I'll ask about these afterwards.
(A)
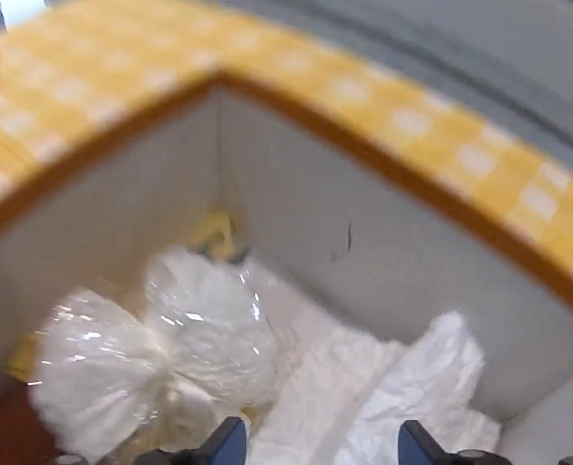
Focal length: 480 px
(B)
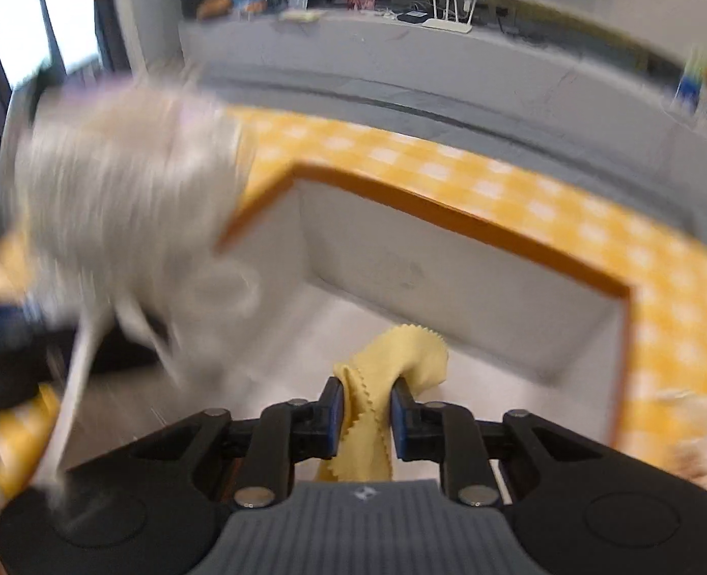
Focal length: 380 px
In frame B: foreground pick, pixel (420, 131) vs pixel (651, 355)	Pixel (651, 355).
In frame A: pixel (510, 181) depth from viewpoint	0.359 m.
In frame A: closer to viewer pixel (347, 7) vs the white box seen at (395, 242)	The white box seen at (395, 242).
